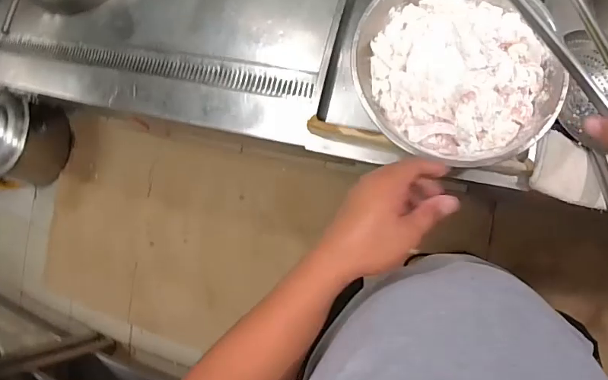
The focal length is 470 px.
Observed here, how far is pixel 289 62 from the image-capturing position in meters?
0.892

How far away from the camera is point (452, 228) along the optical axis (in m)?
1.474

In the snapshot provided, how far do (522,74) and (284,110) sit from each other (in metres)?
0.409

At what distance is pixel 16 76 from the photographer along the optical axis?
3.217 feet

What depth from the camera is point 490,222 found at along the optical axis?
1.450 metres

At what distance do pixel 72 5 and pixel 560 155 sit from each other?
3.774 feet

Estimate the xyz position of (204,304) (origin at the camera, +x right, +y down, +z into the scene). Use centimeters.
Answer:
(-36.7, 40.5, 161.6)

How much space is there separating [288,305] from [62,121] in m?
1.597

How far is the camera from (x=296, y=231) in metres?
1.553

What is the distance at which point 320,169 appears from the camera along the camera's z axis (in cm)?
154.7

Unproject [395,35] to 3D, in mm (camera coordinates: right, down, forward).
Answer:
(144, -250, 719)

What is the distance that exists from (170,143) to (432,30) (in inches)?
46.10

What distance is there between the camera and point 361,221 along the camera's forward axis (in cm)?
44.4

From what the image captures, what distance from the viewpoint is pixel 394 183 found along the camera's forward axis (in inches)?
18.08

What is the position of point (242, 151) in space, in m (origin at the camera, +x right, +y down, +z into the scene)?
(-0.217, -0.131, 1.645)

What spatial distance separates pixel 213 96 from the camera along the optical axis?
84.0 cm
